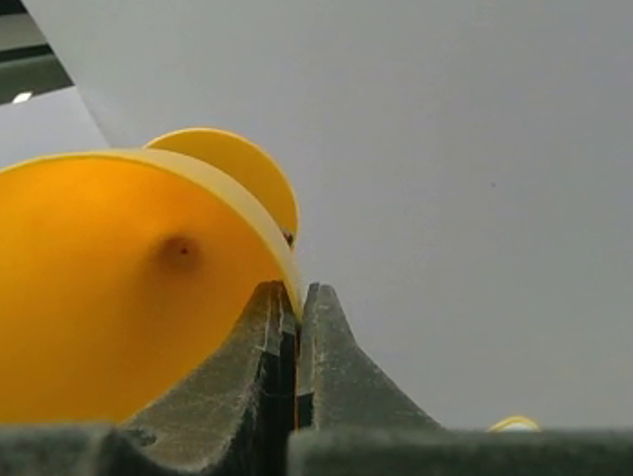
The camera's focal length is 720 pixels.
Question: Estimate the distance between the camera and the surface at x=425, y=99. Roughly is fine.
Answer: 0.79 m

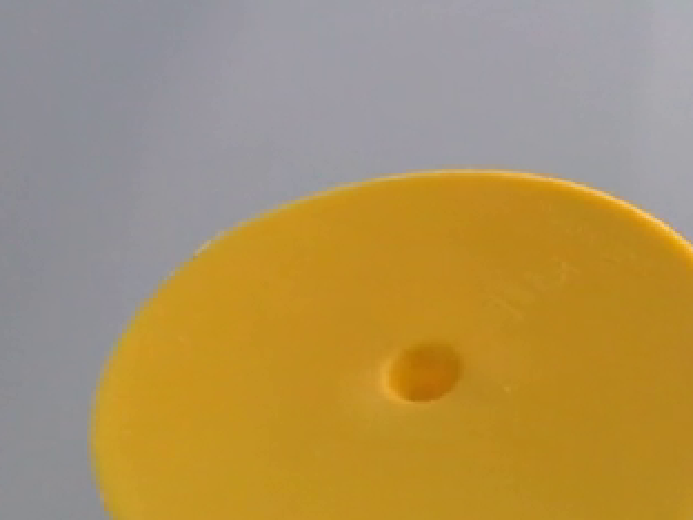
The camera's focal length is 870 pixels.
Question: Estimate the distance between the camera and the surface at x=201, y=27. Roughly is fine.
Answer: 0.56 m

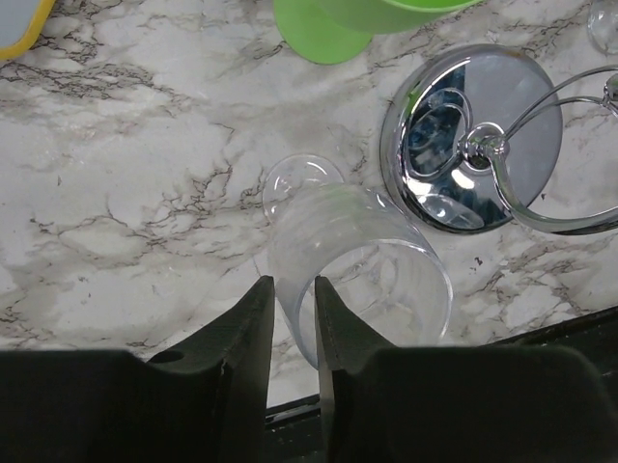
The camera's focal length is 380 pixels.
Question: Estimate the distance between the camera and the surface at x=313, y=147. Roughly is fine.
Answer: 0.29 m

